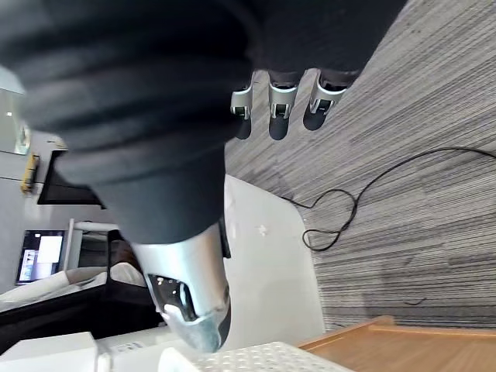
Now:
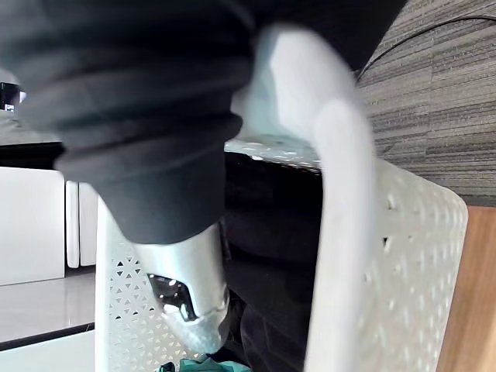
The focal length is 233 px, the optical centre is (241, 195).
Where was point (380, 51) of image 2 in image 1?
[370, 177]
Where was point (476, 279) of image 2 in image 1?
out of view
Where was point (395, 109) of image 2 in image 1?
[403, 224]
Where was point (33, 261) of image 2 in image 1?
out of view
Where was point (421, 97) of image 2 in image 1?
[423, 212]
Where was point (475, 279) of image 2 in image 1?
out of view
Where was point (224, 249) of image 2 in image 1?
on the gripper
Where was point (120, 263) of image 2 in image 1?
out of view
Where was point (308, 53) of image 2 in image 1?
out of view
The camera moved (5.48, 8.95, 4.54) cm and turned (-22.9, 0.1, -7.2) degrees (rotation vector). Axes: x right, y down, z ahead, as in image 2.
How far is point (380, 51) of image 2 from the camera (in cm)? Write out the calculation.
In image 1: (370, 177)
Lens distortion: small
With the camera's turn undone = (370, 177) rotated by (22.9, -0.1, 7.2) degrees = (391, 94)
Parallax in y = 94 - 51 = 43 px
Pixels from centre = 94 - 195 = -101 px
Depth = (focal length × move down - pixels from centre × move ahead) / parallax = (233 × 8.95 - (-101) × 4.54) / 43 = (2085.35 - (-458.54)) / 43 = 2543.89 / 43 = 59.2 cm
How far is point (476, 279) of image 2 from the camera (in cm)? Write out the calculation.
In image 1: out of view, so can't triangulate
Estimated depth ≈ 11.0 cm
